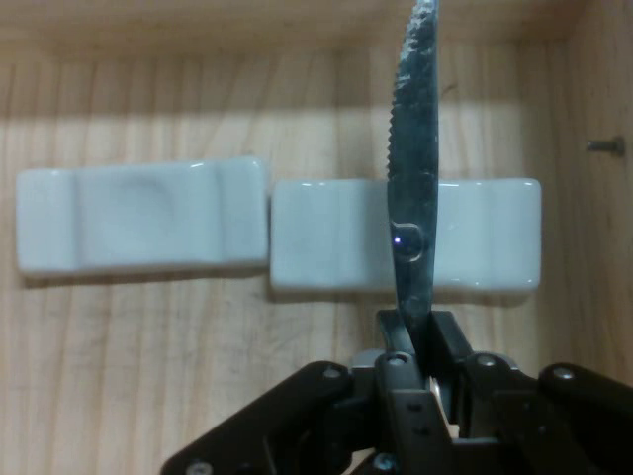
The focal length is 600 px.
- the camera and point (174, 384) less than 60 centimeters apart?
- yep
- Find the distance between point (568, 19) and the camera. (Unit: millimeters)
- 256 millimeters
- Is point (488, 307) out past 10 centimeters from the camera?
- yep
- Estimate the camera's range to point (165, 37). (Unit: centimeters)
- 27.0 centimeters
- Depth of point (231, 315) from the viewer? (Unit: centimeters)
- 25.6 centimeters
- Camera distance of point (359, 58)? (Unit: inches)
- 10.9 inches
